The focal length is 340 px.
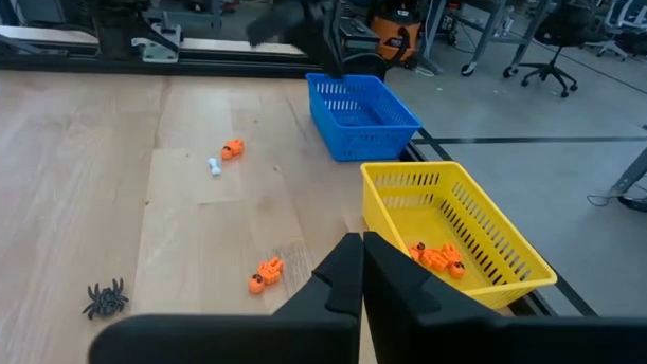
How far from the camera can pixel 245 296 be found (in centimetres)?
27.0

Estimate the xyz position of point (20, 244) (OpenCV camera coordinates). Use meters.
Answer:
(-0.245, 0.051, 0.277)

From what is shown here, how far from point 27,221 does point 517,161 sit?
2.464m

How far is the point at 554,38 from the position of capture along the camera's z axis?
344.9 centimetres

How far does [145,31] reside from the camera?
536 millimetres

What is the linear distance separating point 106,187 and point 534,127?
119.21 inches

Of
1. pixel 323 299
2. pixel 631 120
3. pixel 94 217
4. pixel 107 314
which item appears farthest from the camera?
pixel 631 120

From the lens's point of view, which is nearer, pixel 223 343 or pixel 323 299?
pixel 223 343

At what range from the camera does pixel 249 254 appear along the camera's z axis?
0.303 metres

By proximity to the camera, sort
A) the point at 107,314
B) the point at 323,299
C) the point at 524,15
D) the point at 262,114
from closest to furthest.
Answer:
the point at 323,299
the point at 107,314
the point at 262,114
the point at 524,15

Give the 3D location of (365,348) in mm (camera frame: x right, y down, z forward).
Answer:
(33, 130, 264)

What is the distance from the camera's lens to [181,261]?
0.286 m

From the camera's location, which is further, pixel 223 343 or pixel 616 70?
pixel 616 70

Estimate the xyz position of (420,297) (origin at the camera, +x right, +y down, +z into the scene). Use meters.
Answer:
(0.018, 0.022, 0.064)

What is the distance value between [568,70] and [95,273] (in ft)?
16.583

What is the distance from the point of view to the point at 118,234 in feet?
0.979

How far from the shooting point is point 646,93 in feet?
12.404

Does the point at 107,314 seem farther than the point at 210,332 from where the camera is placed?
Yes

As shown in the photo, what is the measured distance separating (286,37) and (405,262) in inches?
12.99

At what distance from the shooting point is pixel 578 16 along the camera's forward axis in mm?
3329

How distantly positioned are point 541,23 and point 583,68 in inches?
51.57

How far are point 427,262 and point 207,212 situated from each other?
21.3cm

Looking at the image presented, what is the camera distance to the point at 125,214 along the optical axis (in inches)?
12.46
